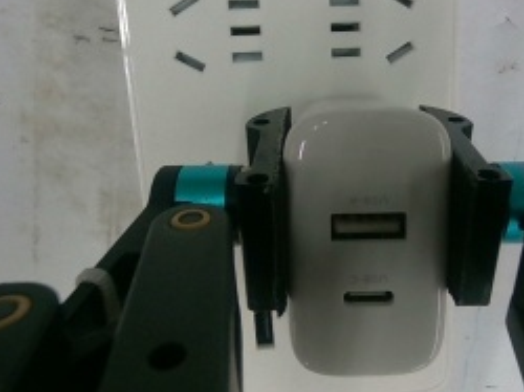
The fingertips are 4.3 centimeters off the tabletop.
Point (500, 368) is 0.0 centimeters above the tabletop.
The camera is 14.9 centimeters above the tabletop.
